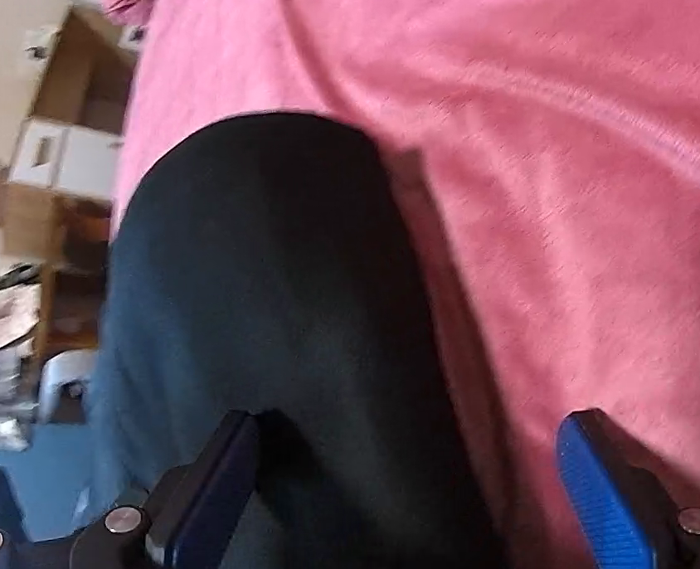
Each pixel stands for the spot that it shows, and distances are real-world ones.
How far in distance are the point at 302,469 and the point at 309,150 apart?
9.5 centimetres

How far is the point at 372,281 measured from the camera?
132 mm

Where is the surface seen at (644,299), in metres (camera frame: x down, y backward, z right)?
(0.003, -0.097, 0.063)

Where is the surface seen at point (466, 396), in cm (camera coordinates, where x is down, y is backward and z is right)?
(2.9, -12.6, 2.9)

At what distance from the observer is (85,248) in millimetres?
1557

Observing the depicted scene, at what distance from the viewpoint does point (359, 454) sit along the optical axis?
11.2 cm

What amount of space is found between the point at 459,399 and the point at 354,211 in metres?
0.060

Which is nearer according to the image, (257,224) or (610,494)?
(610,494)

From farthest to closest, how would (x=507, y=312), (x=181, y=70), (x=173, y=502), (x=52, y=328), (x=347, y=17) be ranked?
(x=52, y=328)
(x=181, y=70)
(x=347, y=17)
(x=507, y=312)
(x=173, y=502)

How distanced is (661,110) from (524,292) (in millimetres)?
57

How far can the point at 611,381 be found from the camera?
101mm

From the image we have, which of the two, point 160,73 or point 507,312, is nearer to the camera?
point 507,312

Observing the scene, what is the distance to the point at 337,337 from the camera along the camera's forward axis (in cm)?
12.4

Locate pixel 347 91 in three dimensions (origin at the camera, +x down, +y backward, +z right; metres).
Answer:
(-0.079, -0.199, -0.002)

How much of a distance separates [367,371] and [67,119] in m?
2.091

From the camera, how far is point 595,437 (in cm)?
8.9

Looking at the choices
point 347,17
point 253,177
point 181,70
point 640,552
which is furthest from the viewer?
point 181,70

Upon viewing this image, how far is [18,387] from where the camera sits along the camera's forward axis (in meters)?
1.322

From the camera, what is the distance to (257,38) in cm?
28.4

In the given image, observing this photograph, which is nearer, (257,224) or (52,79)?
(257,224)

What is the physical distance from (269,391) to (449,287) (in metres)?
0.056

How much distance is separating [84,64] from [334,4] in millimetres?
2222

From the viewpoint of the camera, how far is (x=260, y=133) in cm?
16.2
